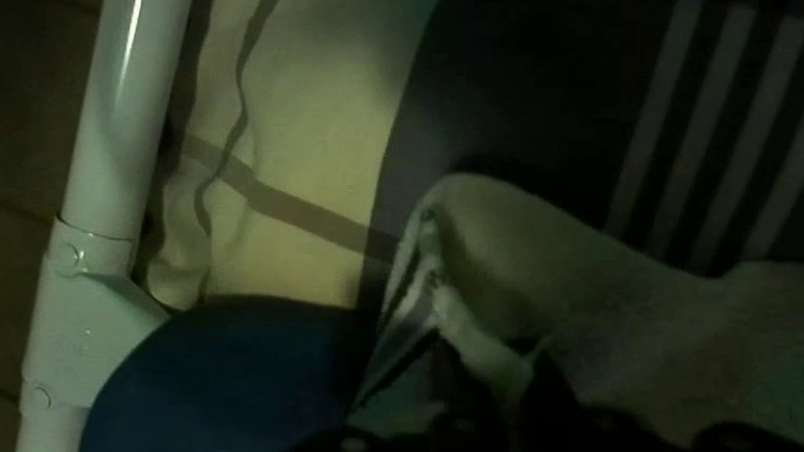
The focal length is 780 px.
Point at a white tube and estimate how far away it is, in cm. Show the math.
Pixel: (154, 16)
Edge pixels: (94, 52), (174, 72)
Size in the image = √((174 − 94)² + (72 − 52)²) = 82 px
Actual size ≈ 2.7 cm
Distance from the camera = focal length × actual size ÷ size in the image = 780 × 2.7 ÷ 82 = 25.7 cm
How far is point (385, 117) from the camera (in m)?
0.207
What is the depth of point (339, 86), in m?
0.216
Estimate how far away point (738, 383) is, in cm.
16.4
